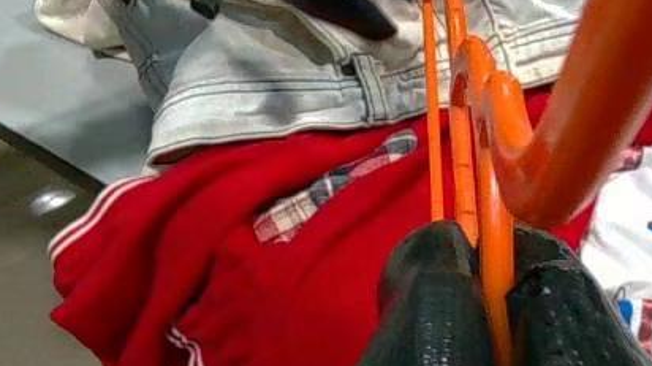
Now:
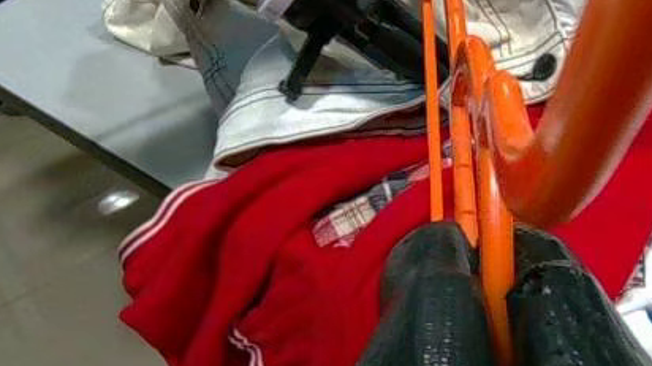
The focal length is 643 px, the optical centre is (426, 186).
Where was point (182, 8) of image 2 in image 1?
[113, 0]
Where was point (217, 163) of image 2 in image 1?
[151, 162]
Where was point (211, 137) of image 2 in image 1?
[146, 133]
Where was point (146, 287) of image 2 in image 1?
[78, 285]
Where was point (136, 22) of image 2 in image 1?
[69, 14]
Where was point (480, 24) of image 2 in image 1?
[422, 22]
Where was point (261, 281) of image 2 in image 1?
[200, 277]
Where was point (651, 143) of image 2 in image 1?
hidden
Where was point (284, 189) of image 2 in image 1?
[223, 185]
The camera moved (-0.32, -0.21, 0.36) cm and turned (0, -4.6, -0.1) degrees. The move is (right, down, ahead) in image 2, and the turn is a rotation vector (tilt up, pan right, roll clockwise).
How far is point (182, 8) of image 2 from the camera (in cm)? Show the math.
Same point in image 1: (113, 0)
Lens distortion: small
With the camera's turn undone = (113, 0) rotated by (0, 4.6, 0.1) degrees = (175, 6)
Disparity in x = 175 - 182 = -7 px, too small to triangulate
Depth: about 38.6 cm
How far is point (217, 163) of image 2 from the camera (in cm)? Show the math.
Same point in image 1: (151, 162)
Lens distortion: small
With the camera's turn undone = (151, 162) rotated by (0, 4.6, 0.1) degrees = (210, 162)
Disparity in x = 210 - 217 = -7 px, too small to triangulate
Depth: about 35.8 cm
